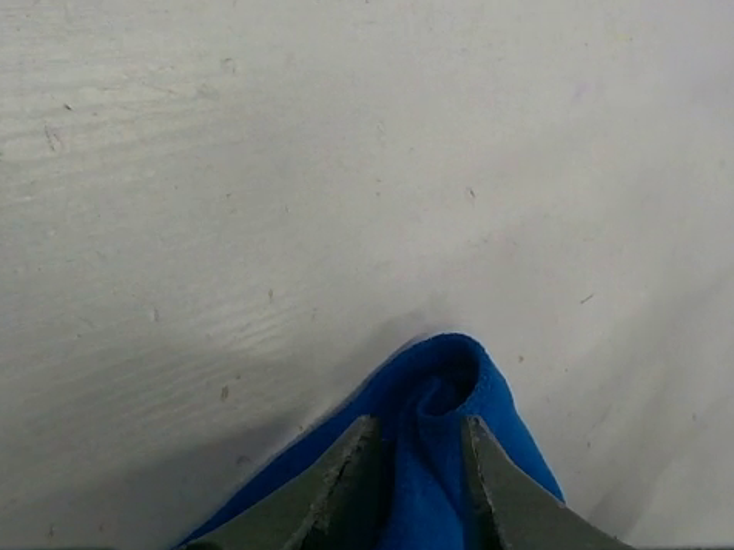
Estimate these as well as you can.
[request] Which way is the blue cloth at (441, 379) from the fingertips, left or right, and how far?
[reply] right by 0.4 cm
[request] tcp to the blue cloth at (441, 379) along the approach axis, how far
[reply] 3.3 cm
